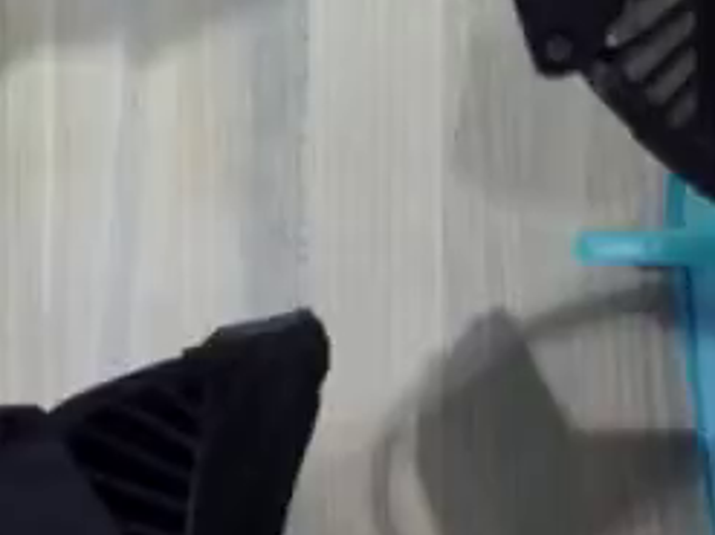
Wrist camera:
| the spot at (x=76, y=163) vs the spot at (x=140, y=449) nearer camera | spot at (x=140, y=449) |
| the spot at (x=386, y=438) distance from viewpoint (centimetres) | 33.1 |
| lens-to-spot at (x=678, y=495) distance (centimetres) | 29.4 |
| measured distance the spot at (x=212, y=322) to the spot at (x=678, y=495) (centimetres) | 15.8 |
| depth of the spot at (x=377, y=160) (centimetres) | 33.2 |
